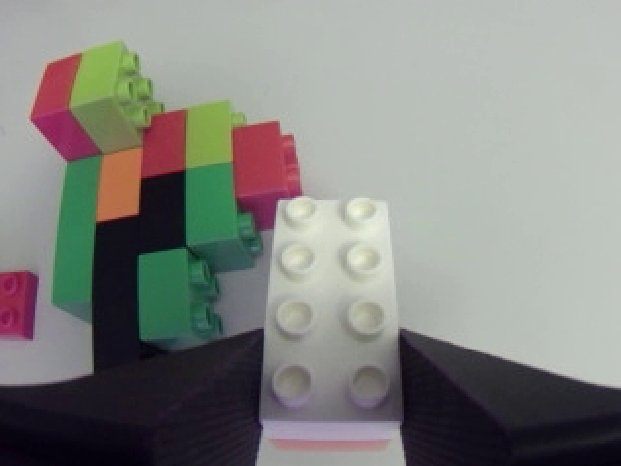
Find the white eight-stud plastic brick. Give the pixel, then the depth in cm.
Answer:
(334, 304), 10.8 cm

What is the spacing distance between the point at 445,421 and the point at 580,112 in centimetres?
20.6

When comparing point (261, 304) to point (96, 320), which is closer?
point (96, 320)

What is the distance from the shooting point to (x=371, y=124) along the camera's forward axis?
205 millimetres

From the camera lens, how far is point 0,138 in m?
0.23

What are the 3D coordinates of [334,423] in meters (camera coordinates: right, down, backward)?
(0.005, 0.041, -0.090)

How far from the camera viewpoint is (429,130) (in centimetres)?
20.1

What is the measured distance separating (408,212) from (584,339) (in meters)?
0.09

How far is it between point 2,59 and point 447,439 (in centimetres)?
36.4

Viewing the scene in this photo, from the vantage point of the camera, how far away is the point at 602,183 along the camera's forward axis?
7.20 inches

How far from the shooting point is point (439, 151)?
0.20m

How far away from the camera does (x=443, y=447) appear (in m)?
0.06

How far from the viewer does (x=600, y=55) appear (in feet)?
0.71

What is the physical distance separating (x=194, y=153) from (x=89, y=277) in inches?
2.46

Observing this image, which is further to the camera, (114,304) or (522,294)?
(522,294)

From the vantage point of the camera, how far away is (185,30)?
0.803 feet

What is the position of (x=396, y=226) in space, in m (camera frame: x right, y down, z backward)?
(0.036, -0.003, -0.183)

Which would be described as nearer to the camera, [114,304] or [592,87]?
[114,304]
